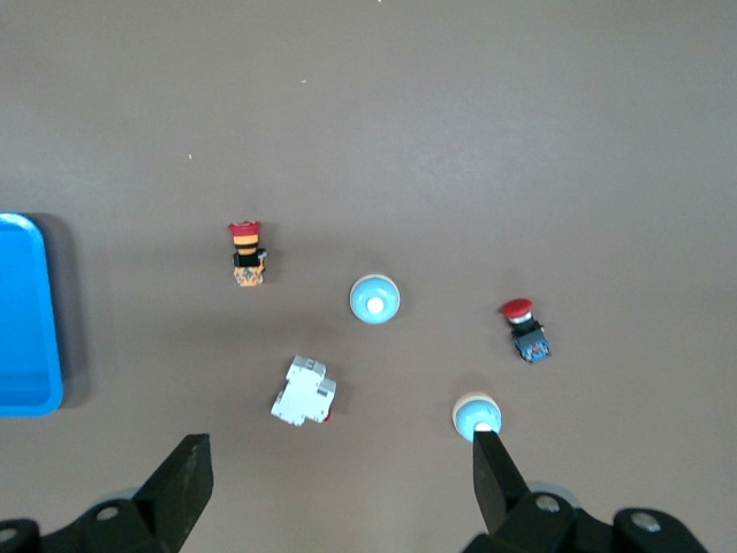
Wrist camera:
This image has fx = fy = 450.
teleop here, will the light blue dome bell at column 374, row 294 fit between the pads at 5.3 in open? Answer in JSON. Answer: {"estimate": true}
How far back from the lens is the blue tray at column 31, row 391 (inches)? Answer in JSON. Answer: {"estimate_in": 23}
